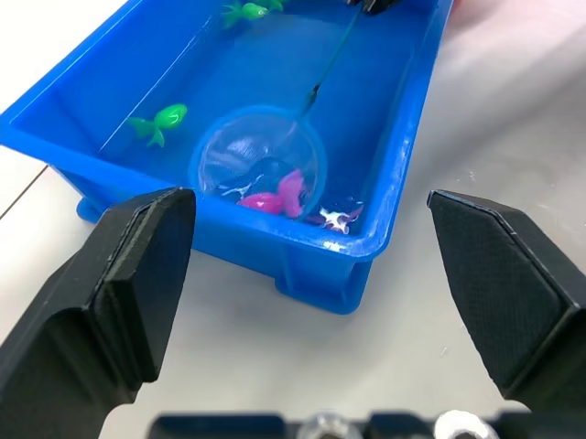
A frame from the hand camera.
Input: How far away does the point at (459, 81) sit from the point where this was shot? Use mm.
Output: 303
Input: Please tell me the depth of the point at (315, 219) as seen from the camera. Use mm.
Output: 208
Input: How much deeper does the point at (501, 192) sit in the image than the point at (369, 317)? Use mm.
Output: 52
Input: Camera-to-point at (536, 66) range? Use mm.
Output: 311
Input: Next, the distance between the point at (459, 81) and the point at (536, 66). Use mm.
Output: 74
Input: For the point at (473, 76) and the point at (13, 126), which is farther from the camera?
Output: point at (473, 76)
